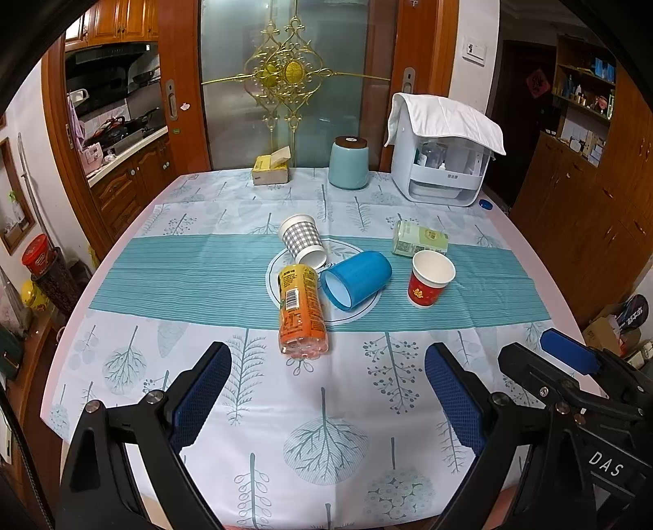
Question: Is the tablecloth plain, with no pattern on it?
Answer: No, it's patterned.

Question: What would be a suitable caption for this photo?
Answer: Robot grippers reach towards a dining table holding cups, a bottle and tissue packs.

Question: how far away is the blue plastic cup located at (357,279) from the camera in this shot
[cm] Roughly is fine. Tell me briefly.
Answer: 36 centimetres from the camera.

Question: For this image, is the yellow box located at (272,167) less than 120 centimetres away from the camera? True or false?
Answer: true

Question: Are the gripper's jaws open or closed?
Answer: The gripper's jaws are open.

